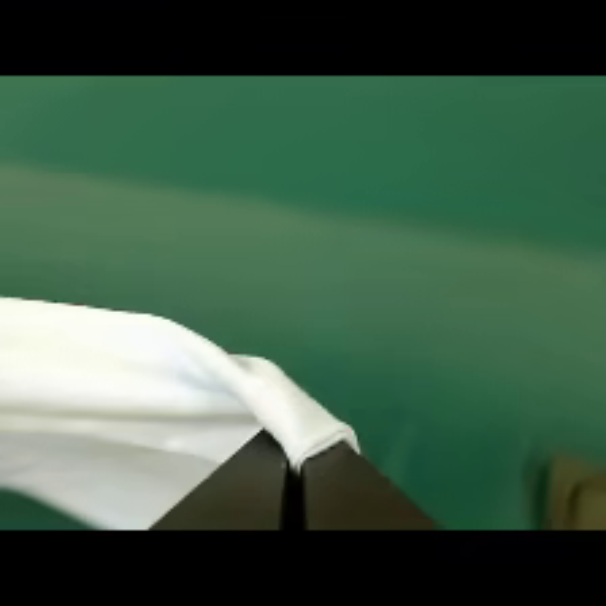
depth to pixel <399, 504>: 0.11 m
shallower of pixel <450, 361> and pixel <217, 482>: Pixel <217, 482>
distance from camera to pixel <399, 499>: 0.12 m
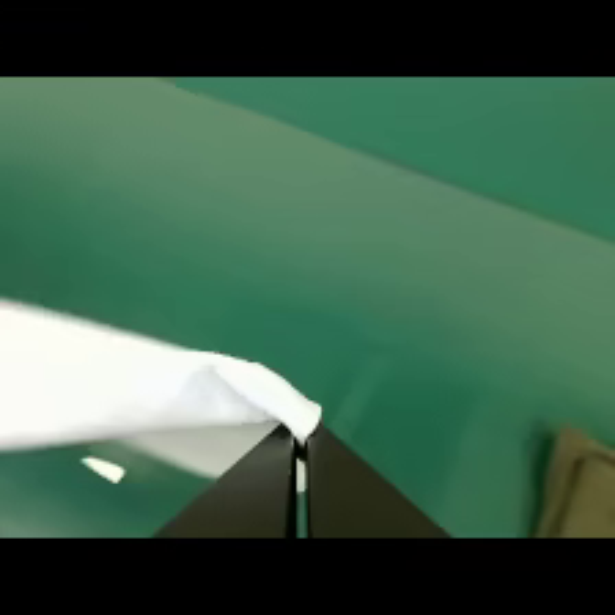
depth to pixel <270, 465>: 0.14 m
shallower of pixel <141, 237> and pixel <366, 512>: Pixel <366, 512>
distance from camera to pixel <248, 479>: 0.13 m
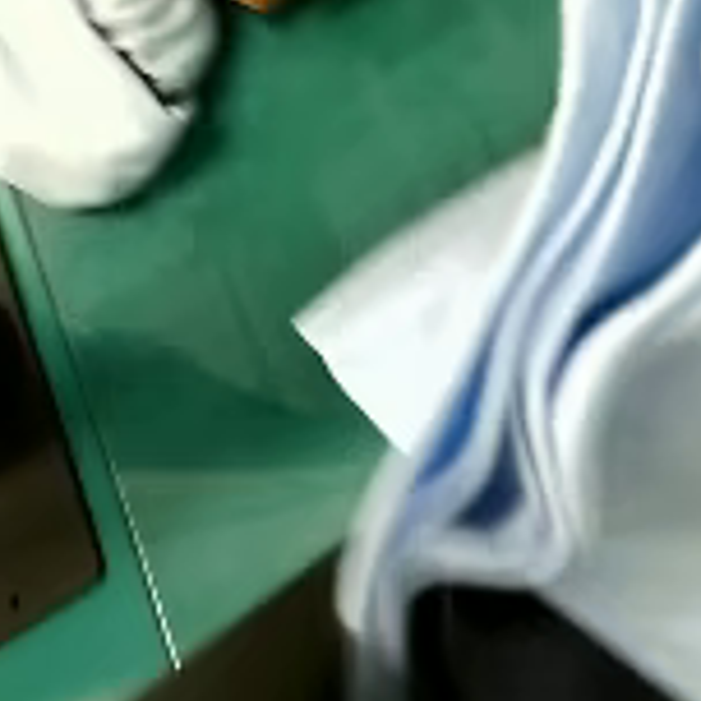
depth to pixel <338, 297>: 0.49 m
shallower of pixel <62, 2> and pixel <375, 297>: Pixel <375, 297>
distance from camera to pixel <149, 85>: 0.56 m
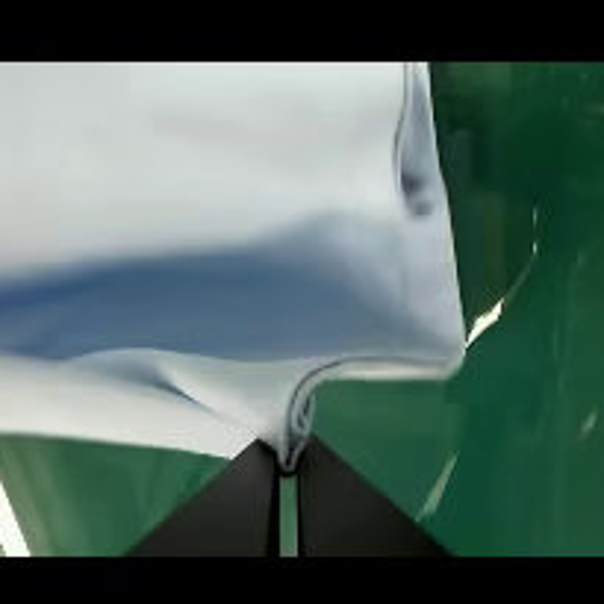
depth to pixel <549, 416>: 0.30 m
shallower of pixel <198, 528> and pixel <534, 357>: Pixel <198, 528>
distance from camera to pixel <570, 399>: 0.29 m
